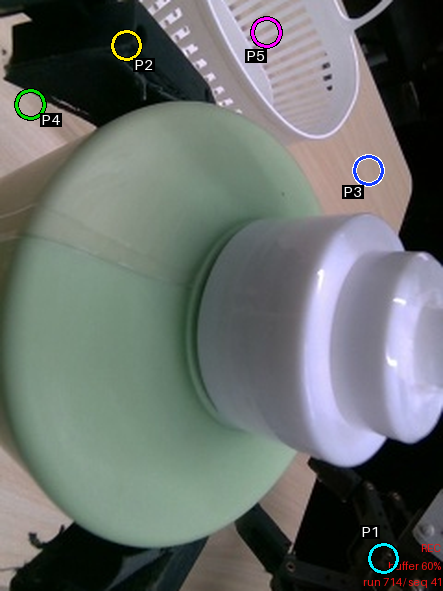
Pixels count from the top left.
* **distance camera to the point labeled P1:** 257 millimeters
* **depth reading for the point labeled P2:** 59 millimeters
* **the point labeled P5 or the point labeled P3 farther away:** the point labeled P3
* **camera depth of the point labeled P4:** 214 millimeters
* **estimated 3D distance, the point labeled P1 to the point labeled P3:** 414 millimeters
